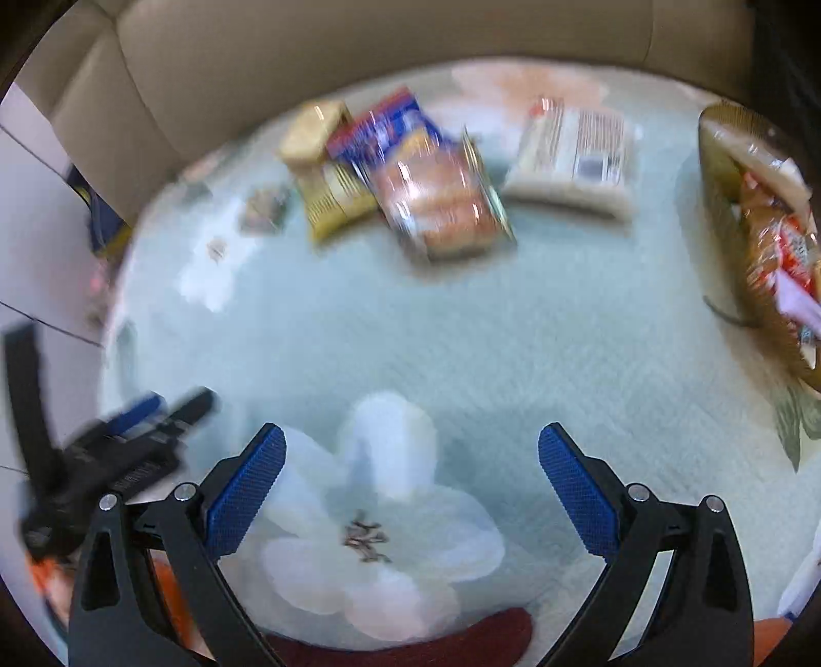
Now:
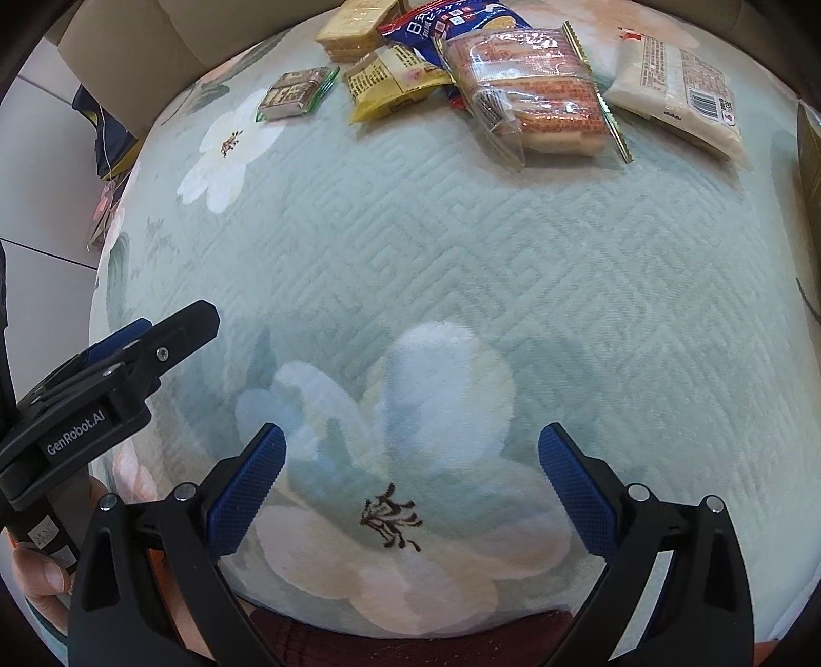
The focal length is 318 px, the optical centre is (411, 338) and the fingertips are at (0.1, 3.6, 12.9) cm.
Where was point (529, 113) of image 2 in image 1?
[430, 231]
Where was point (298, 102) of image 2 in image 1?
[269, 221]
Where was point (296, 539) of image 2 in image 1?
[293, 565]
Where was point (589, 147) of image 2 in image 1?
[482, 244]
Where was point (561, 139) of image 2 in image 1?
[458, 246]
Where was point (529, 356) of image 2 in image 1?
[445, 410]
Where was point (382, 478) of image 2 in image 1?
[354, 508]
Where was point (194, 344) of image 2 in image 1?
[203, 418]
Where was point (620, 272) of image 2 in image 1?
[513, 338]
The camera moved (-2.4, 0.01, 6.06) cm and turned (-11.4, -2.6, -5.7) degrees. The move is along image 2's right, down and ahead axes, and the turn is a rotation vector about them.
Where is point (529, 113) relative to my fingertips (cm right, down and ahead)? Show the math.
Same point in image 1: (430, 231)
Lens distortion: too large to triangulate
Depth by eye ≈ 10.7 cm
Right of the camera ≈ 5.2 cm
Down from the camera ≈ -9.9 cm
From the fingertips = (right, down, depth) − fingertips = (5.2, -9.9, 10.7) − (0.1, 3.6, 12.9) = (5.1, -13.5, -2.2) cm
Between the fingers? no
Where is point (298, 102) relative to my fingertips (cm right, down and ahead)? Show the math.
Same point in image 1: (269, 221)
Lens distortion: too large to triangulate
Depth by eye ≈ 16.9 cm
Right of the camera ≈ -8.0 cm
Down from the camera ≈ -16.7 cm
From the fingertips = (right, down, depth) − fingertips = (-8.0, -16.7, 16.9) − (0.1, 3.6, 12.9) = (-8.1, -20.3, 4.0) cm
Between the fingers? no
